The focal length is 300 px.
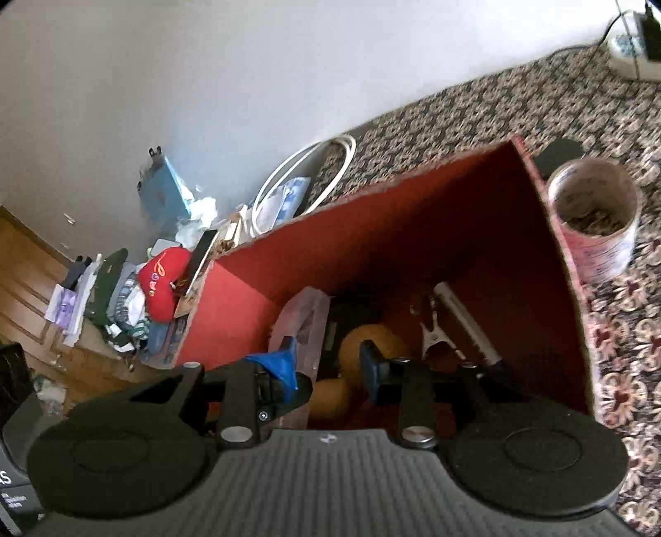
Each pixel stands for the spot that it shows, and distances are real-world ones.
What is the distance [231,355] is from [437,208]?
0.757ft

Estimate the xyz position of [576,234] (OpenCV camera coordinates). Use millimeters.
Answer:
(161, -22, 154)

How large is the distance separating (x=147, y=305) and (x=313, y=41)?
65.4cm

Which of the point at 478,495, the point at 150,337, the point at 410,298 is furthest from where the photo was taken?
the point at 150,337

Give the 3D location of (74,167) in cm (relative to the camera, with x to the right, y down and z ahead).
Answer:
(-96.1, -38.1, 81.2)

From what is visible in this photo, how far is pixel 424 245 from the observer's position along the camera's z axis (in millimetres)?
230

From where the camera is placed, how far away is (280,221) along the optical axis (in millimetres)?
559

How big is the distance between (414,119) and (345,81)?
0.493ft

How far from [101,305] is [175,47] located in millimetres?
631

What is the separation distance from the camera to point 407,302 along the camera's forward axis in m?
0.271

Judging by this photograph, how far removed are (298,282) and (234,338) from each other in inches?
3.41

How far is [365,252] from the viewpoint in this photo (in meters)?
0.251

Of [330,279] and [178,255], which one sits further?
[178,255]

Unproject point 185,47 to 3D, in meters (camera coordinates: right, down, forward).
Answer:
(-0.291, -0.446, 0.452)

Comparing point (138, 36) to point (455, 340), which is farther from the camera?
point (138, 36)

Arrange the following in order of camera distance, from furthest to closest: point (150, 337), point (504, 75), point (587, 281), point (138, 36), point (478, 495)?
1. point (150, 337)
2. point (138, 36)
3. point (504, 75)
4. point (587, 281)
5. point (478, 495)

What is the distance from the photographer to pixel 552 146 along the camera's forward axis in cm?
24.1

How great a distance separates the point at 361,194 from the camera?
0.204 m

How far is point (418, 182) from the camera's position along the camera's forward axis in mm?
185

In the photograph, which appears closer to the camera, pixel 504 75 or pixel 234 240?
pixel 504 75

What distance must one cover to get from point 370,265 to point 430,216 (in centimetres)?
7.6

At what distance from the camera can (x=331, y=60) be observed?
1.494 ft

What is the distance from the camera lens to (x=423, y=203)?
7.76 inches
